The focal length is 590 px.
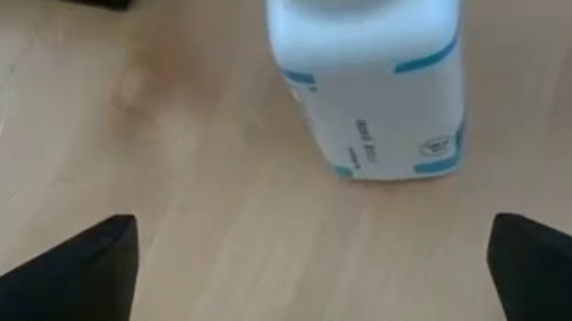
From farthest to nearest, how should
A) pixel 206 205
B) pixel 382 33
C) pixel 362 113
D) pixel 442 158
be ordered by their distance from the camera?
pixel 206 205
pixel 442 158
pixel 362 113
pixel 382 33

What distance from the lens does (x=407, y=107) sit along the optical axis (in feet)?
0.404

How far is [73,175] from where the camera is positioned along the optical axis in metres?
0.194

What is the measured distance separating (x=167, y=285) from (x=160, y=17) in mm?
103

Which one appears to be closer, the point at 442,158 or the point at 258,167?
the point at 442,158

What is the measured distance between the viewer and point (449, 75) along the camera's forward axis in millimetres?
116

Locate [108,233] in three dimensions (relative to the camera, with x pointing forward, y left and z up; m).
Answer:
(0.094, 0.029, -0.012)

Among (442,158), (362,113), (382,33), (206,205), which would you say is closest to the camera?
(382,33)

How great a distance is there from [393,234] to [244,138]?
0.181 ft

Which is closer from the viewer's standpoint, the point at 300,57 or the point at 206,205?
the point at 300,57

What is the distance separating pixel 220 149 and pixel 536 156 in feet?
0.294

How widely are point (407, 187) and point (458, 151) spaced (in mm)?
18

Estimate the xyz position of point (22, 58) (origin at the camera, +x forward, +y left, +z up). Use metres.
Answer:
(0.227, 0.105, 0.040)

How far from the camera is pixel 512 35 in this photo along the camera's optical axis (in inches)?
6.80

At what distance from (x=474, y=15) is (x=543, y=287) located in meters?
0.111

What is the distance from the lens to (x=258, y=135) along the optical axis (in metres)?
0.181

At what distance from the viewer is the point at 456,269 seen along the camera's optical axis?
0.148 metres

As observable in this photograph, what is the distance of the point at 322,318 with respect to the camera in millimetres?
152

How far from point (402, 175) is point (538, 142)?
37 mm

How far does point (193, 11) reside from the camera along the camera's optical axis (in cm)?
21.2

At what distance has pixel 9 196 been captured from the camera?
0.197 m

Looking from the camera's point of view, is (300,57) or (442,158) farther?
(442,158)

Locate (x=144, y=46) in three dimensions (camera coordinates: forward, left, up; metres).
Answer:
(0.212, 0.052, 0.042)
